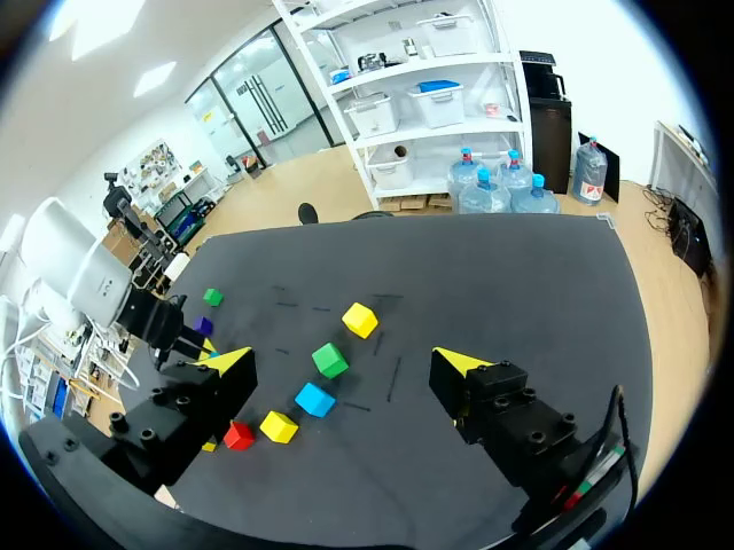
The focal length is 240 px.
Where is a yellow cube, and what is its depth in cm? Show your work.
Pixel: (360, 320)
Edges: (348, 309), (373, 329)
Size in the image = √((373 - 348)² + (329 - 309)²) = 32 px
Actual size ≈ 4.2 cm
Depth = focal length · actual size / size in the image = 240 · 4.2 / 32 = 31.5 cm
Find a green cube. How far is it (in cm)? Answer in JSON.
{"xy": [329, 361], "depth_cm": 27.4}
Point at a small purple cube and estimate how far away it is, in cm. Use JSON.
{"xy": [202, 325], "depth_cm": 42.2}
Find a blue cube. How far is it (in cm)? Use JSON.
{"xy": [312, 398], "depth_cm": 24.6}
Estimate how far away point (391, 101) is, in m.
1.203
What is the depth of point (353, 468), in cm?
19.8
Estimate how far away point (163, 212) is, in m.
3.420
